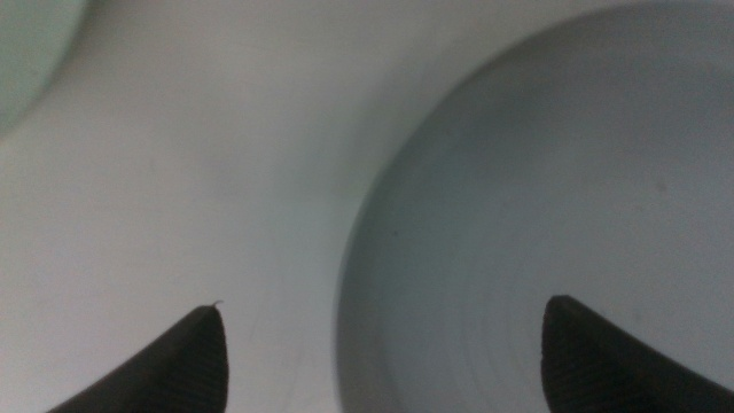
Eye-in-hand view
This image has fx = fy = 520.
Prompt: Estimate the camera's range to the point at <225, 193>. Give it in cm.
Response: The depth is 16.1 centimeters.

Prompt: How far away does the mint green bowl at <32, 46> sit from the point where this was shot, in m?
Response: Maybe 0.147 meters.

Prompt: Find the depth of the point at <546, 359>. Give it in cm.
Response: It's about 11.6 centimeters away.

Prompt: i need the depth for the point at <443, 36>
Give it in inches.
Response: Around 6.0 inches.

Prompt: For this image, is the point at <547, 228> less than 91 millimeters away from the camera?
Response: no

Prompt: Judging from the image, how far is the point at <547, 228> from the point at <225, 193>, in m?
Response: The distance is about 0.105 meters.

